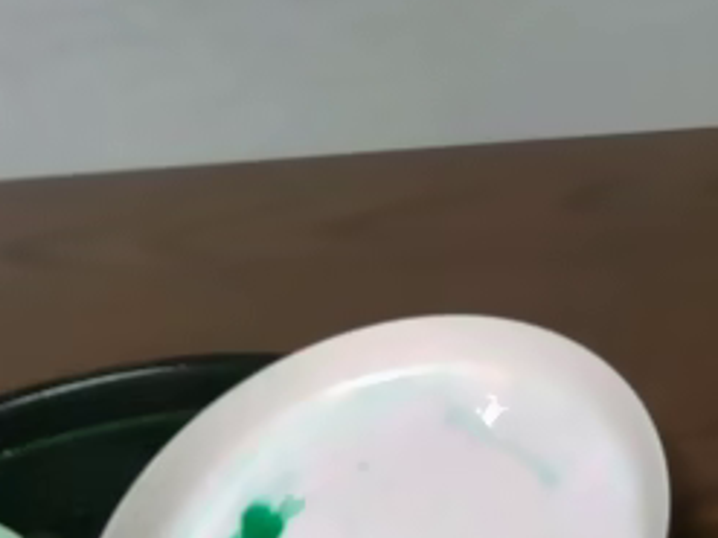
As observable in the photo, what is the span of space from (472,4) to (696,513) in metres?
0.350

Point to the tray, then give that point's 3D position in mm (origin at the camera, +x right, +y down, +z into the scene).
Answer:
[47,417], at (-124, 61, 412)

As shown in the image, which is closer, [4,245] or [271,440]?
[271,440]

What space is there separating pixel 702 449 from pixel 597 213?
195mm

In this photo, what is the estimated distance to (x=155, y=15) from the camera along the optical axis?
0.607 metres

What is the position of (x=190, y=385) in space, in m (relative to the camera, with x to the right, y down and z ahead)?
(-0.067, 0.048, 0.409)

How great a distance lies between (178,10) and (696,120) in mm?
327

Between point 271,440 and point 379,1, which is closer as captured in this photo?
point 271,440

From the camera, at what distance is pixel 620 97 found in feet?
1.884

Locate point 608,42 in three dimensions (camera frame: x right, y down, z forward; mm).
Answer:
(152, -138, 557)

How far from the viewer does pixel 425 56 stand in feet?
1.923

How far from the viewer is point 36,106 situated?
65.6cm

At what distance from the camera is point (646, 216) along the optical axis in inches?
19.61

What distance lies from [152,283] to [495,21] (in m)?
0.249

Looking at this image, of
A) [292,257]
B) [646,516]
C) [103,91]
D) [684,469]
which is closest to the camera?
[646,516]

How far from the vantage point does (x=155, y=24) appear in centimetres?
61.0

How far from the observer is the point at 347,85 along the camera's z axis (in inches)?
23.84

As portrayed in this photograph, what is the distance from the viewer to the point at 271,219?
1.876 ft
